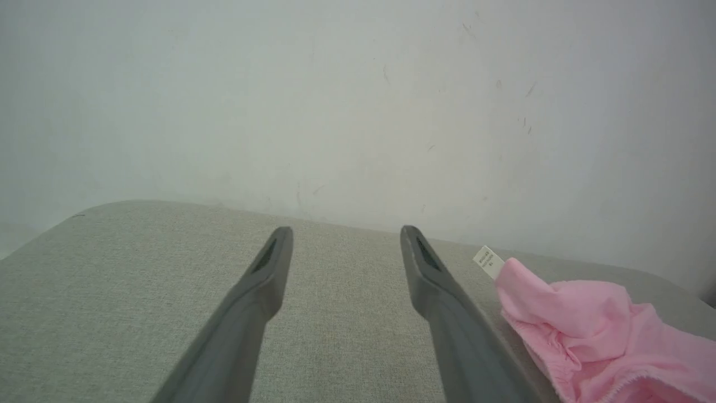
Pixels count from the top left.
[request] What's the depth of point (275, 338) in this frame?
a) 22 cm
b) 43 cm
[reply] a)
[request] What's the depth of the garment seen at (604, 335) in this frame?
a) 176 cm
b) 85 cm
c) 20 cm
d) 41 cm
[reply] c)
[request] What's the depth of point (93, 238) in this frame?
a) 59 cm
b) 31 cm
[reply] b)
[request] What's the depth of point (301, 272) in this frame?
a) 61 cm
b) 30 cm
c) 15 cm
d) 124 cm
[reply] b)
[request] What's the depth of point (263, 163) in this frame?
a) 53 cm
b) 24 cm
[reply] a)
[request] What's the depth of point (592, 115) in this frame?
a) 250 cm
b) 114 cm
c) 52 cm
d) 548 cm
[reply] c)
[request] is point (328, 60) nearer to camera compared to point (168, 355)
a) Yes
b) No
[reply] b)
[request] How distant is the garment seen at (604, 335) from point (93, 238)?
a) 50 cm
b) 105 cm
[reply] a)
